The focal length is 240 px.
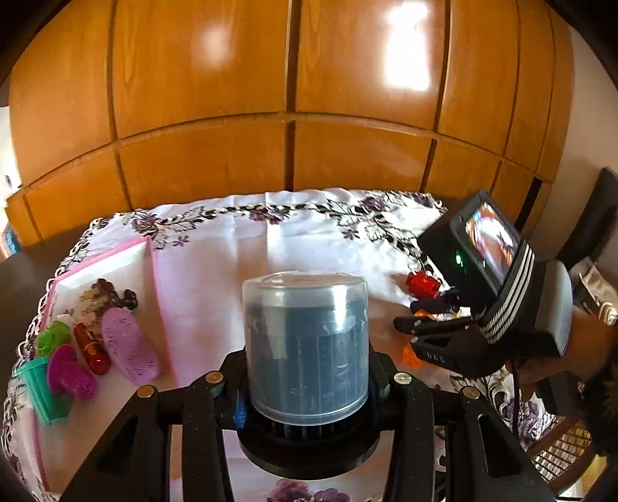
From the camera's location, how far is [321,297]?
70 millimetres

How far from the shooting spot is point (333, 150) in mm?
476

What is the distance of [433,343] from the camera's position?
0.157 metres

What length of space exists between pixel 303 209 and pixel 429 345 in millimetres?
313

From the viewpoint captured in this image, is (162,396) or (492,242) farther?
(492,242)

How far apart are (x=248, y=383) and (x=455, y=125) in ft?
2.410

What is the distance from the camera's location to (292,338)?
69 mm

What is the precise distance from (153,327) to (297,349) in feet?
0.681

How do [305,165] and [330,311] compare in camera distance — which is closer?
[330,311]

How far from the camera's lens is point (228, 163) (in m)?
0.439

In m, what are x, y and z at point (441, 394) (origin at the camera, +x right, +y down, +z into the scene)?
(0.051, 0.047, 0.070)

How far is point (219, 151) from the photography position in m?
0.416

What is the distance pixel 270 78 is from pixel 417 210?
1.315ft

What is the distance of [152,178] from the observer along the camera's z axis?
0.404 metres

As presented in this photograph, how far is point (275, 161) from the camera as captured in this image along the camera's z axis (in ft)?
1.527

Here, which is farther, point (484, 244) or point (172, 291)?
point (172, 291)

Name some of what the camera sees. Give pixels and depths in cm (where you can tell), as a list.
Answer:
- dark hair clip [112, 295]: 16.7 cm
- white embroidered tablecloth [240, 246]: 31.5 cm
- red tube [91, 350]
- purple oval brush [129, 351]: 14.3 cm
- red block [423, 284]: 26.7 cm
- clear disc spindle case [305, 348]

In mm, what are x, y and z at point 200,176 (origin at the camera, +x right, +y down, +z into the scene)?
(-225, -198, 438)
